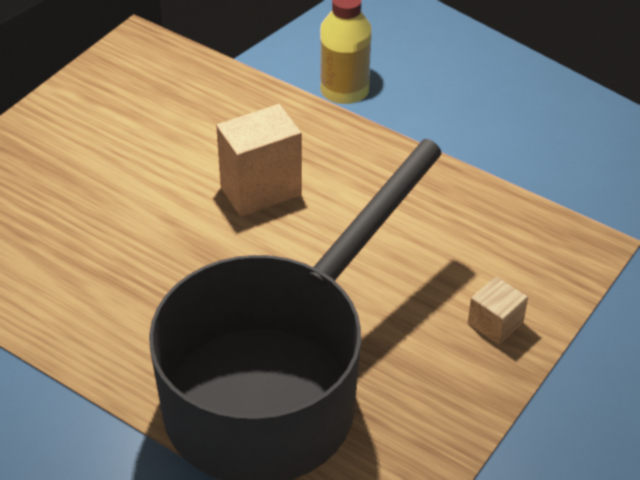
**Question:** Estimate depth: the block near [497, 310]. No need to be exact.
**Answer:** The distance from the camera to the block near [497, 310] is 1128 millimetres.

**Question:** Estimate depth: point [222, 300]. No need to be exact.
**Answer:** The distance from the camera to point [222, 300] is 1118 millimetres.

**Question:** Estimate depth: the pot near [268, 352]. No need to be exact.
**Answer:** The distance from the camera to the pot near [268, 352] is 1135 millimetres.

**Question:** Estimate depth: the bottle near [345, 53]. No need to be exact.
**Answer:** The distance from the camera to the bottle near [345, 53] is 1329 millimetres.

